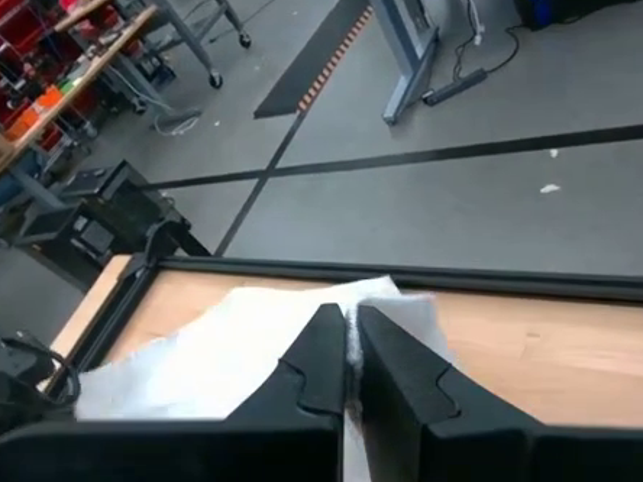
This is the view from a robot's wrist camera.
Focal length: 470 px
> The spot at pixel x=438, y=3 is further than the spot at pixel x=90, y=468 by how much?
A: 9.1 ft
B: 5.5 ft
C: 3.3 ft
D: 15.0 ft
A
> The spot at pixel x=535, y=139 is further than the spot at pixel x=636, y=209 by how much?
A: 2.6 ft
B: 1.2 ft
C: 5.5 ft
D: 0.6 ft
B
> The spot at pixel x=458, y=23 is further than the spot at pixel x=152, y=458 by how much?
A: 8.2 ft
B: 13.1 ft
A
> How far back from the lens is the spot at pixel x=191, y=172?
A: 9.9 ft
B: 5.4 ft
A
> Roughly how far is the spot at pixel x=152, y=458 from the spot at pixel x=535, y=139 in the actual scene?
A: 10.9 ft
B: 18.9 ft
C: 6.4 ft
C
